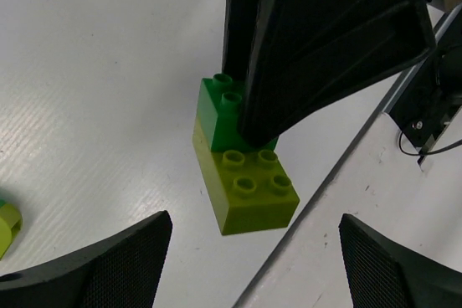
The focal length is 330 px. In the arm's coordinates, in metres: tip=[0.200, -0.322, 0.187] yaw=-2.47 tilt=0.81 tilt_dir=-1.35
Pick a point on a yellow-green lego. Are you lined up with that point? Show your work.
Yellow-green lego: at (254, 196)
Spot straight below the gripper: (253, 218)
Offset right in the image ≈ -0.006 m
Offset up in the image ≈ 0.014 m
Image right, in the arm's axes = (cos(yaw), sin(yaw)) = (cos(-2.47), sin(-2.47)) = (-0.783, -0.622)
Image up, in the arm's axes = (-sin(yaw), cos(yaw)) = (0.622, -0.783)
Move = offset right × image right + offset up × image up = -0.006 × (-0.783, -0.622) + 0.014 × (0.622, -0.783) = (0.013, -0.007) m
Target = tip + move = (0.200, -0.322) + (0.013, -0.007) = (0.213, -0.329) m
Distance to move = √(0.013² + (-0.007)²) = 0.015 m
Lined up (within 0.02 m)? 0.015 < 0.02, so yes
